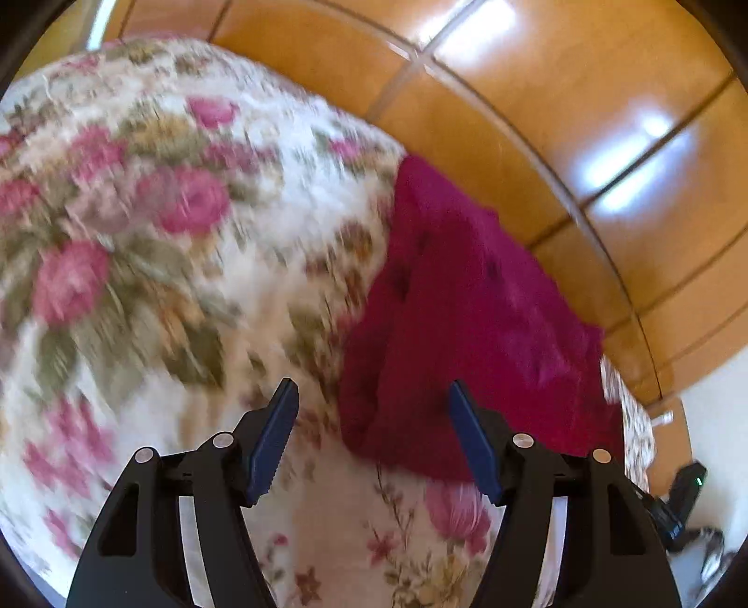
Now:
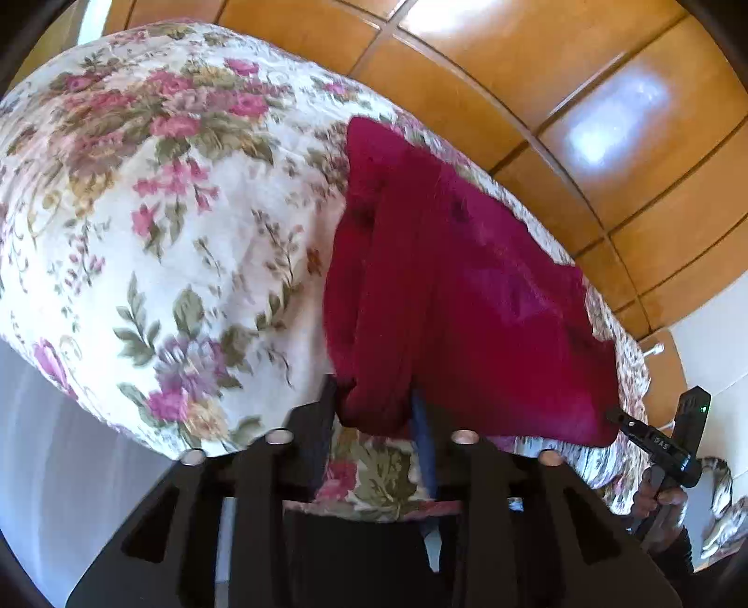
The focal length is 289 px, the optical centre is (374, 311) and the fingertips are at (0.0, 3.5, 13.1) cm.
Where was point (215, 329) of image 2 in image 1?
out of view
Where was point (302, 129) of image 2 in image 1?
[284, 257]
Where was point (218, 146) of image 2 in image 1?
[124, 353]
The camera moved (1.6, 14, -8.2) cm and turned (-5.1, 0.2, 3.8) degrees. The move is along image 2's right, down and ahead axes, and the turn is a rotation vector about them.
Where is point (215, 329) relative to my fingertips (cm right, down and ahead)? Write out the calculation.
Match in image 1: out of view, so can't triangulate
Depth by eye ≈ 12.7 cm
Right of the camera ≈ -7.8 cm
Down from the camera ≈ 0.9 cm
From the fingertips = (right, down, depth) - fingertips = (-7.8, 0.9, 12.7) - (0.0, 3.5, 13.1) = (-7.8, -2.6, -0.4) cm
Between the fingers? no
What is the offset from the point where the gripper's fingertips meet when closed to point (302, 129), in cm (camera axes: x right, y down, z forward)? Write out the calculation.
Match in image 1: (284, 257)
Lens distortion: too large to triangulate
Depth by eye ≈ 24.4 cm
Right of the camera ≈ -7.3 cm
Down from the camera ≈ -18.5 cm
From the fingertips = (right, down, depth) - fingertips = (-7.3, -18.5, 24.4) - (0.0, 3.5, 13.1) = (-7.3, -22.0, 11.3) cm
Between the fingers? no
